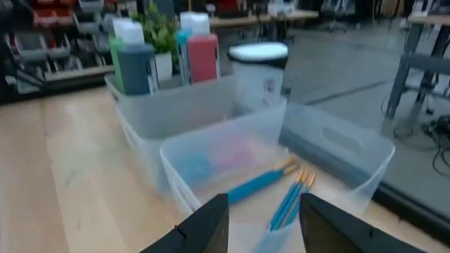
Right now, the brushes at x=288, y=204 is 20.8 cm from the gripper tips.
